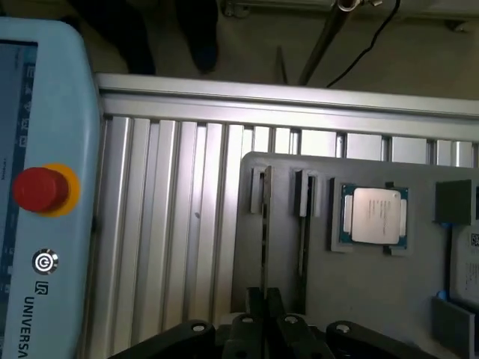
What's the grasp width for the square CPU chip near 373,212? approximately 5.0 cm
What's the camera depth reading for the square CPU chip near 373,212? approximately 22.4 cm
